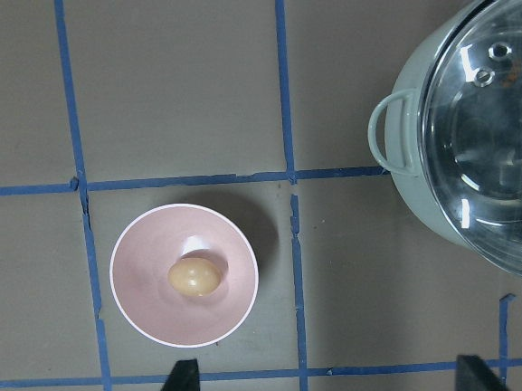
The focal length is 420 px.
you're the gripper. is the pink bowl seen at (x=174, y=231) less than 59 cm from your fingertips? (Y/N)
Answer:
Y.
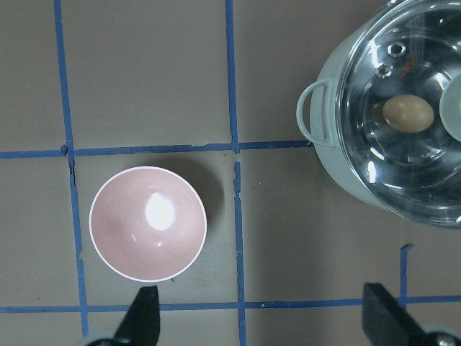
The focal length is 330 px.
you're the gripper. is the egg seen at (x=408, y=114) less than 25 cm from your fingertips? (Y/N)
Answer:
N.
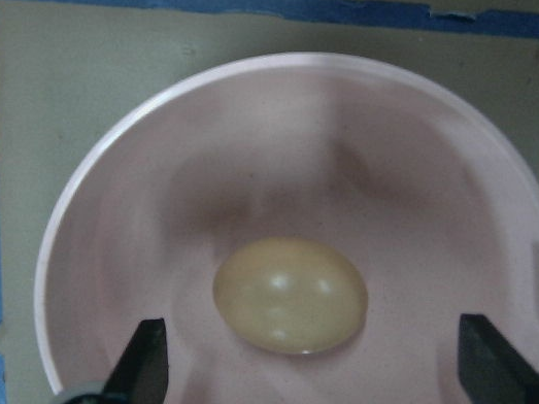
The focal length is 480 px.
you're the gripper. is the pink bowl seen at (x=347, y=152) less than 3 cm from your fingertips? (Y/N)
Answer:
N.
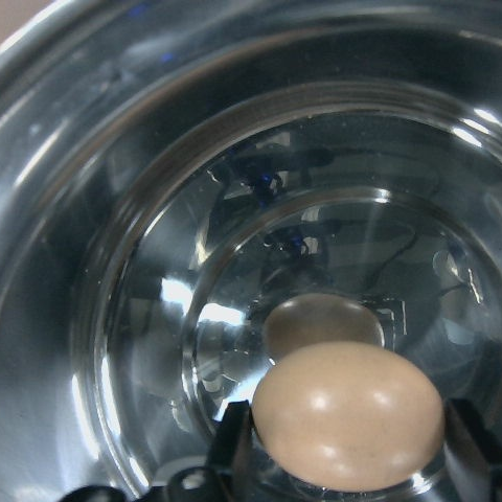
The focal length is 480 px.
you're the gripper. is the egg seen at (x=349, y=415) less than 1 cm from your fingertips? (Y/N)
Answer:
N.
